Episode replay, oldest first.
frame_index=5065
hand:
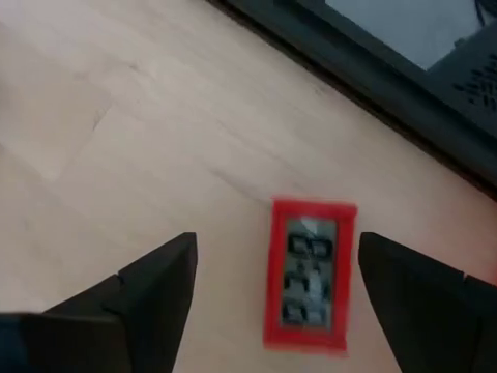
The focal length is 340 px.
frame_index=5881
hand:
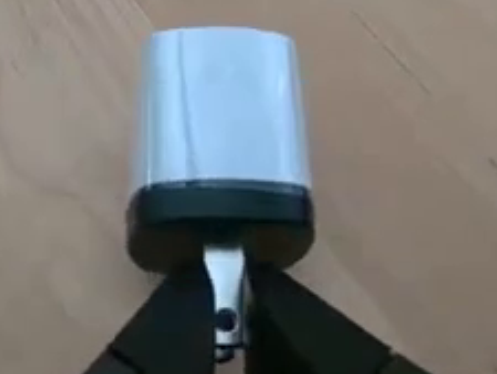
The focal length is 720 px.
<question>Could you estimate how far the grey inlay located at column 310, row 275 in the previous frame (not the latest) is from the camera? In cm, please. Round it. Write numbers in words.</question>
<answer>Fourteen centimetres</answer>
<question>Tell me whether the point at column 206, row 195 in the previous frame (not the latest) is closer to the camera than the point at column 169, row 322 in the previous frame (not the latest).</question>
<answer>Nope</answer>
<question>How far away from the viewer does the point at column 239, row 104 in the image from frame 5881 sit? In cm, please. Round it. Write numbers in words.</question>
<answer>Eleven centimetres</answer>
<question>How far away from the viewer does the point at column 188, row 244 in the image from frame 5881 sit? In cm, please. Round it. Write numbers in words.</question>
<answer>Eleven centimetres</answer>
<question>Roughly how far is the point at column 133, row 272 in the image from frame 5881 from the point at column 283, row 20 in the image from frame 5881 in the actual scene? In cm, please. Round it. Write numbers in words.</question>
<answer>Six centimetres</answer>
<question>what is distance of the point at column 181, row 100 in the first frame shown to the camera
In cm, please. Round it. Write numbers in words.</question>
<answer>Fifteen centimetres</answer>
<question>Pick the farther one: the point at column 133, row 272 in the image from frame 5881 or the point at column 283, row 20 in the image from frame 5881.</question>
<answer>The point at column 283, row 20 in the image from frame 5881</answer>
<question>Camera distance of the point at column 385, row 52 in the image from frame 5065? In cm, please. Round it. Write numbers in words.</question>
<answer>Thirteen centimetres</answer>
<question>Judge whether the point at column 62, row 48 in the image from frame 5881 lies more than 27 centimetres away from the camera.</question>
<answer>Nope</answer>
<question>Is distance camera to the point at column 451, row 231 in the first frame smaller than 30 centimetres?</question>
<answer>Yep</answer>
